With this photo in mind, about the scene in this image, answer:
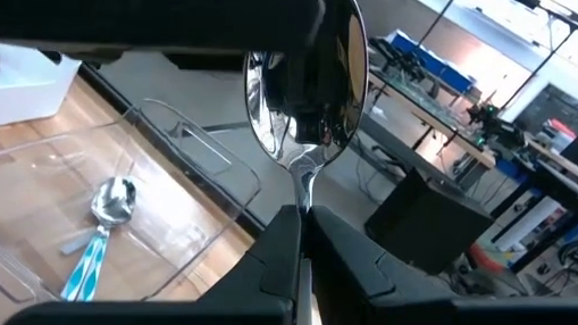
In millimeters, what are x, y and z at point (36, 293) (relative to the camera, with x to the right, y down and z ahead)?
(-204, 106, 290)

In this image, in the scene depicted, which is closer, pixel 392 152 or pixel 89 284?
pixel 89 284

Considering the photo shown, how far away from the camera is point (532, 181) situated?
2895 millimetres

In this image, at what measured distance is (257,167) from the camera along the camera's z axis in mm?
2500

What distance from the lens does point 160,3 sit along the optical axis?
0.248 ft

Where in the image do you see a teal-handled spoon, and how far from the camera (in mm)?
(97,244), 339 mm

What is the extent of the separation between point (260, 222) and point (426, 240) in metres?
2.223

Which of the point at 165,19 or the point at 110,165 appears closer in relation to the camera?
the point at 165,19

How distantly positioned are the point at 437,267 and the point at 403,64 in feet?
5.326

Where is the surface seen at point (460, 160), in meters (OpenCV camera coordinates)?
(1.308, -0.014, 2.859)

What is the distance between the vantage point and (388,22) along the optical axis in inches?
211.92

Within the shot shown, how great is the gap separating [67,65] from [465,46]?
499.1 centimetres

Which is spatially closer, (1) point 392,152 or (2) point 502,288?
(1) point 392,152

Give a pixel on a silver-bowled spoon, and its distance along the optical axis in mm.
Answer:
[304, 74], 117 mm

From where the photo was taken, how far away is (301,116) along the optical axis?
119 mm

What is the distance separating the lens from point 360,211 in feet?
9.120

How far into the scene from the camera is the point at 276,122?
0.120 meters

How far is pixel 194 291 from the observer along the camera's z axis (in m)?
0.377

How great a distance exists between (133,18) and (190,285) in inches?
13.78
